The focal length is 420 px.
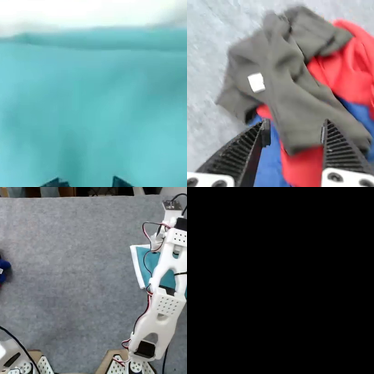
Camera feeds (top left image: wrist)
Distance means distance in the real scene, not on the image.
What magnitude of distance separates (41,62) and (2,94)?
0.066 ft

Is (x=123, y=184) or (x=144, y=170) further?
(x=144, y=170)

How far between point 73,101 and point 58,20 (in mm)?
35

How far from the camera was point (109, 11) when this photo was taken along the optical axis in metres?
0.173

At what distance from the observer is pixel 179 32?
17.0 cm

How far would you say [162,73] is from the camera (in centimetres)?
16.2

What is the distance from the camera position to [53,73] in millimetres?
164

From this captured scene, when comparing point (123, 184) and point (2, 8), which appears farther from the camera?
point (2, 8)

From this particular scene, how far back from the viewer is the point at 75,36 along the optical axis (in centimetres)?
17.3

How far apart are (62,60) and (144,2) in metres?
0.041

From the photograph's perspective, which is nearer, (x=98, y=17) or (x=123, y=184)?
(x=123, y=184)

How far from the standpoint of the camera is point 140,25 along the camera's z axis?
6.80 inches

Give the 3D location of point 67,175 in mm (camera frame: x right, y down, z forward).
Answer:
(-10, 33, 165)

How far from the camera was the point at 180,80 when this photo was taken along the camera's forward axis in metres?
0.161

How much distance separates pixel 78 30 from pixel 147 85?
0.121 feet

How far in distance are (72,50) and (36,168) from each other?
1.91 inches

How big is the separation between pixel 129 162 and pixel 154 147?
0.45 inches

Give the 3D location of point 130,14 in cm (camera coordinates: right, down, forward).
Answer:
(1.5, -3.2, 17.3)

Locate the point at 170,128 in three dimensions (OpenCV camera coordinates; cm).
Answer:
(3.0, 1.4, 16.1)

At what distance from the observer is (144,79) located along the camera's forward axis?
0.532 ft

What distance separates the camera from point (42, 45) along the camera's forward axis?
0.170 meters
